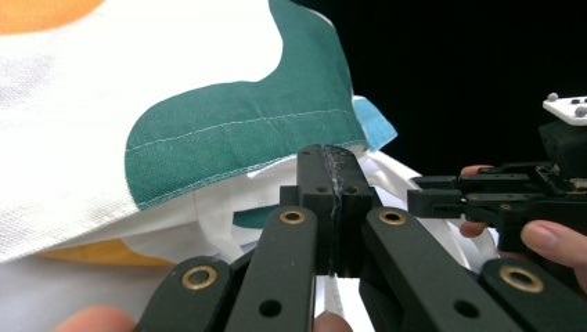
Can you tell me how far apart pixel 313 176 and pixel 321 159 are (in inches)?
0.84

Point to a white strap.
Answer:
(332,293)

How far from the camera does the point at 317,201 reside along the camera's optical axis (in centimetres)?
8.4

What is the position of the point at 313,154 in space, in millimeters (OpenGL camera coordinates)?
(8, 5, -124)

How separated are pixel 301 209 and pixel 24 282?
0.205m

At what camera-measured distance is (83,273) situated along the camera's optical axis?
0.639ft

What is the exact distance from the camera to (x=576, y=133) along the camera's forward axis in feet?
0.734

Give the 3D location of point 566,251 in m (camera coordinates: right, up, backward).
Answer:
(0.167, -0.052, -0.182)

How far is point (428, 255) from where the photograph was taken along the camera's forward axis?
62 mm

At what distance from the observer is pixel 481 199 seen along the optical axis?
227 millimetres

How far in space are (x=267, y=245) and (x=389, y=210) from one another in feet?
0.113

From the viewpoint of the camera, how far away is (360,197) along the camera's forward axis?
0.083 metres

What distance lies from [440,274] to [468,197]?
21.3 centimetres

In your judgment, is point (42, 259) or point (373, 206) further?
point (42, 259)

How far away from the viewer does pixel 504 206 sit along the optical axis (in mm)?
213

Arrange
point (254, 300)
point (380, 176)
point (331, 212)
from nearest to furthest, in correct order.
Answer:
point (254, 300)
point (331, 212)
point (380, 176)

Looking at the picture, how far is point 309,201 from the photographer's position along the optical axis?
0.278 feet

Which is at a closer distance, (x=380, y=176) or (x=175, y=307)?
(x=175, y=307)
